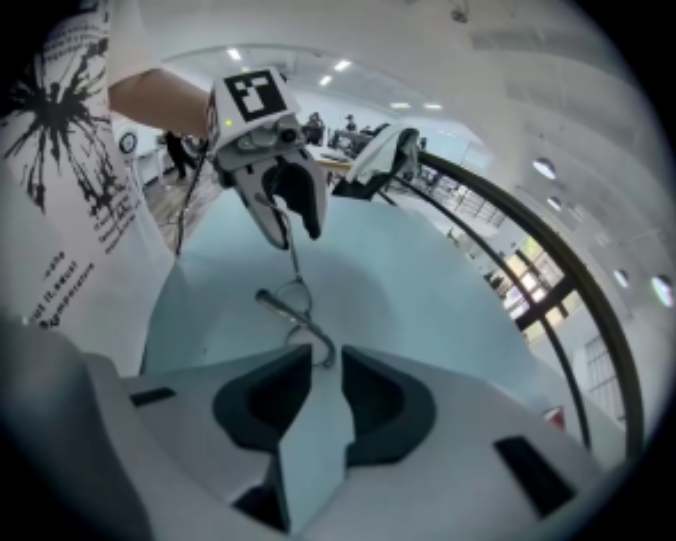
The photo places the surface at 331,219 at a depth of 43.4 cm.
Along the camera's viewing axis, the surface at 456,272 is 39.3 cm out.
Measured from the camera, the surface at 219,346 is 16.8 cm away.
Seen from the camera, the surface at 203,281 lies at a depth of 22.4 cm.
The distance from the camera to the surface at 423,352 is 21.5 cm.
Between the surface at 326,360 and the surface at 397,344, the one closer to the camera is the surface at 326,360.
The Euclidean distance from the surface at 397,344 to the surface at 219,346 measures 25.1 cm.
